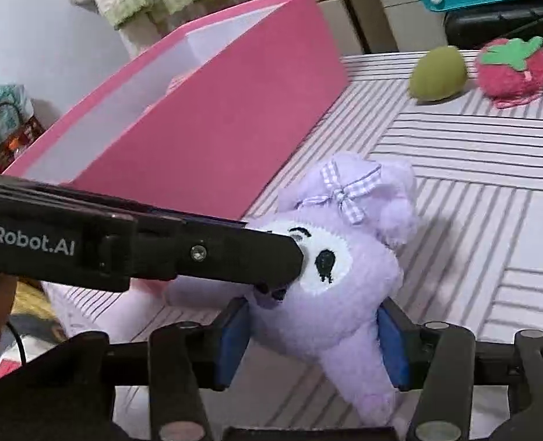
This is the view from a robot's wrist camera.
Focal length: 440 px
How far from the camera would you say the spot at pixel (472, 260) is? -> Looks like 202 mm.
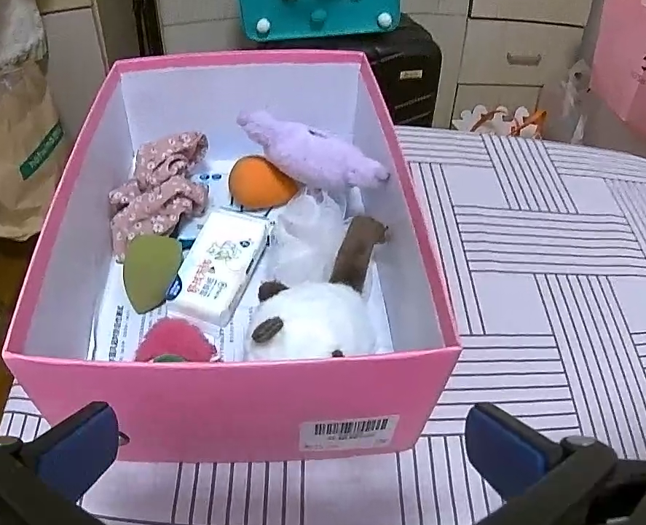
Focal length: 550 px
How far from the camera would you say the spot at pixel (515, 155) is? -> Looks like 508 mm.
